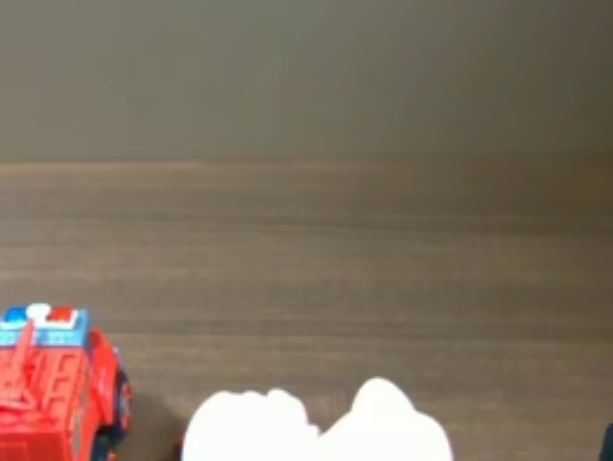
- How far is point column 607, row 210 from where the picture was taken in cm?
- 58.1 centimeters
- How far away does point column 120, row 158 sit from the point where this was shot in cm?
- 63.4 centimeters
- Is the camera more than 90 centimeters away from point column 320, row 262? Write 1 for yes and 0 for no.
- 0
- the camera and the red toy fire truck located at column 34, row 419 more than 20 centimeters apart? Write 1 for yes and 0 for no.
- 1
